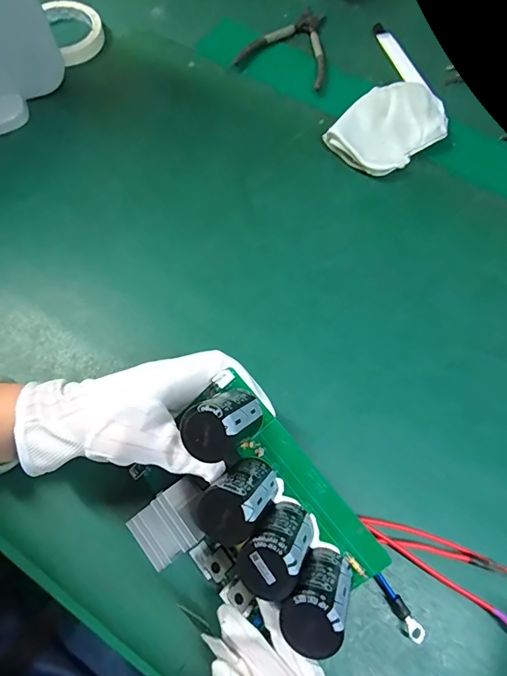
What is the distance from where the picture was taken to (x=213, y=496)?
0.237m

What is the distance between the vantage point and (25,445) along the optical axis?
0.854 feet

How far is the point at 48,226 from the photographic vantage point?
1.344 feet

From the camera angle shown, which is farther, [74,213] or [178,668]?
[74,213]

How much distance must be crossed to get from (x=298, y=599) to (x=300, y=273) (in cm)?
27.1

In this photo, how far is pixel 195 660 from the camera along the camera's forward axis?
27.8 centimetres

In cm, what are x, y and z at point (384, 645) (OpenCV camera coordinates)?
(9.1, 21.3, 28.8)

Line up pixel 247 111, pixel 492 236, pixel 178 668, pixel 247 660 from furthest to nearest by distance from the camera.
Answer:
pixel 247 111 → pixel 492 236 → pixel 178 668 → pixel 247 660

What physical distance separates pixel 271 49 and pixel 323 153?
6.50 inches

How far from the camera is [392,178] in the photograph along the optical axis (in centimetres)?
44.1

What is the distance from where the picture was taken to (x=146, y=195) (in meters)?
0.439

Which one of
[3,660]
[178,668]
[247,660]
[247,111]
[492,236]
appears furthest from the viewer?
[247,111]

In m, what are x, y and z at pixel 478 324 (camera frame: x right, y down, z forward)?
(0.205, -0.012, 0.379)

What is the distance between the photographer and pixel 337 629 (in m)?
0.215

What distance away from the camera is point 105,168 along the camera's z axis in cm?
44.6

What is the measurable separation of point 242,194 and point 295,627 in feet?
1.241

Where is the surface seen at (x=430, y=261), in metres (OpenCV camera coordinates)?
(0.172, -0.074, 0.406)

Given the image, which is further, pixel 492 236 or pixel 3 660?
pixel 492 236

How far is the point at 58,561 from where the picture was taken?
0.297 m

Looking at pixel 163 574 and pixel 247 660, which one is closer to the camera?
pixel 247 660

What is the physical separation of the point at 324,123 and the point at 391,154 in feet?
0.291

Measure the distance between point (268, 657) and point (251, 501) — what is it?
8.7 centimetres

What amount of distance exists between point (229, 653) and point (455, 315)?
319 mm
